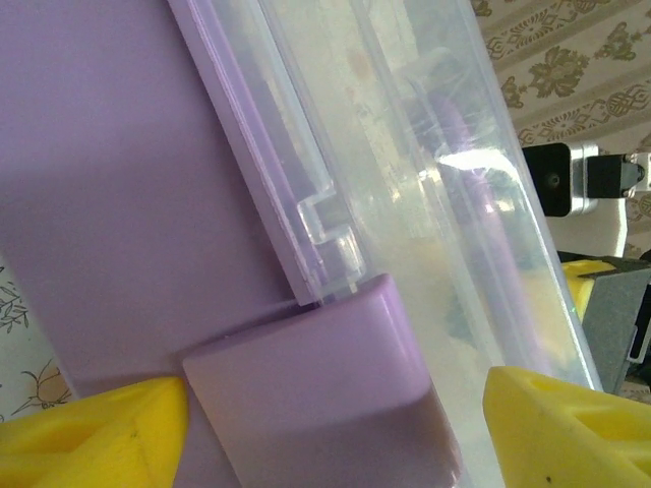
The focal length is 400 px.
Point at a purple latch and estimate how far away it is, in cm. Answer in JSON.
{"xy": [306, 386], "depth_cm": 8.5}
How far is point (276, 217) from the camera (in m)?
0.08
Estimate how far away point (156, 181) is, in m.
0.08
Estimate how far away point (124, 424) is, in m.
0.07
